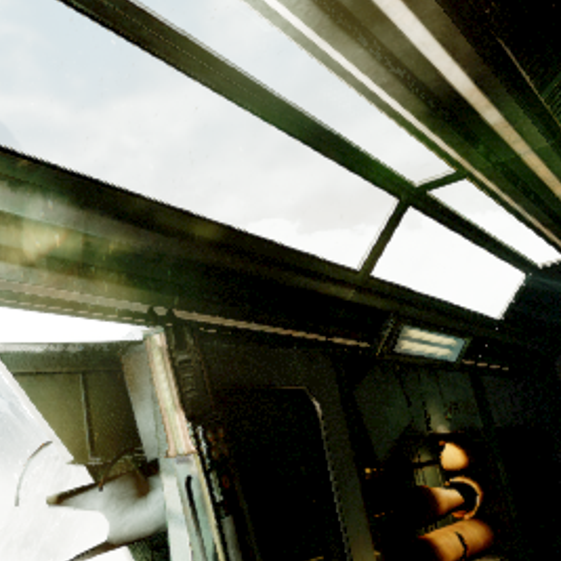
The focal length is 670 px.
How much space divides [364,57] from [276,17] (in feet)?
1.95

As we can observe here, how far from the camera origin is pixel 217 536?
3253mm

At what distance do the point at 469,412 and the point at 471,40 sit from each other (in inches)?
205

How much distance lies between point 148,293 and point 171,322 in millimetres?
261

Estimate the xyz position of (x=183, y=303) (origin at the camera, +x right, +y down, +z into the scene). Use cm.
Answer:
(-55, 12, 368)

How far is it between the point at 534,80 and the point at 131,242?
2.38 meters

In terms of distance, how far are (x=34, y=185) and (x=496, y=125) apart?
9.18 ft

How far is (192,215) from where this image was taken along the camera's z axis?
3.37 meters

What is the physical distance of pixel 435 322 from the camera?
673 cm

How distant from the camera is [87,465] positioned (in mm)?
3778

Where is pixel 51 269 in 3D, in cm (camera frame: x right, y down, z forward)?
(-101, -4, 283)

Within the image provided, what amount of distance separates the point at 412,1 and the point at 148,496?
9.20 ft

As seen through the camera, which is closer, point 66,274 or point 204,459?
point 66,274

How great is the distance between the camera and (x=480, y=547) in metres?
6.83

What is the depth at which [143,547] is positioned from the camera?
385 cm

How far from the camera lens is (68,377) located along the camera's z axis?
12.4 feet

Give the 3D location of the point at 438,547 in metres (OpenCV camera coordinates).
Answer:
(1.18, 2.13, 6.04)

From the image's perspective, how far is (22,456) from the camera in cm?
4810

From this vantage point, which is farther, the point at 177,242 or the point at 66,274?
the point at 177,242

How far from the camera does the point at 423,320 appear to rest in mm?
6464
